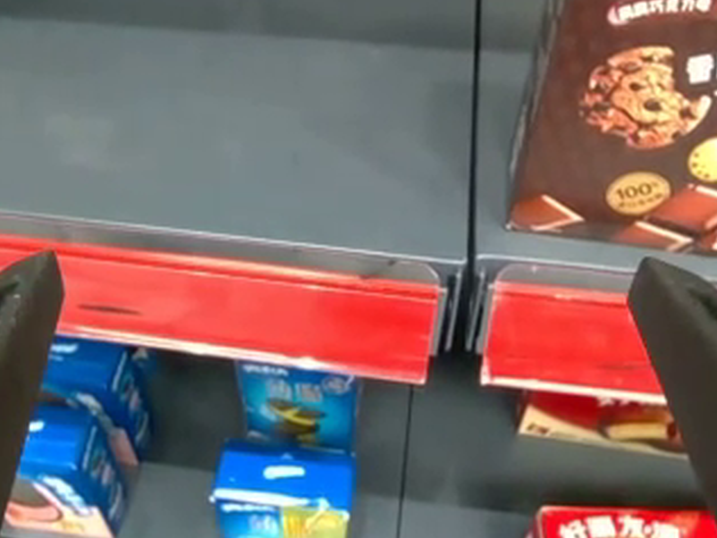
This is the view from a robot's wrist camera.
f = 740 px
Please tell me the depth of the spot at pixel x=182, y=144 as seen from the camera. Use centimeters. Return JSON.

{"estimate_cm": 32.7}

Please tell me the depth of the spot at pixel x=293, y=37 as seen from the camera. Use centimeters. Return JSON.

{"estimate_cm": 38.5}

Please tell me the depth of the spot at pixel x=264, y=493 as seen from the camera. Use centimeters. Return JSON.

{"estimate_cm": 50.6}

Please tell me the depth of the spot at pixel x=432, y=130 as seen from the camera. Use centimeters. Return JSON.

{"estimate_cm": 34.4}

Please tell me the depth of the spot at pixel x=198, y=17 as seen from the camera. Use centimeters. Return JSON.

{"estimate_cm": 39.5}

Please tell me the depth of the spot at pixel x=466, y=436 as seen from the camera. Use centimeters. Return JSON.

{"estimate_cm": 67.0}

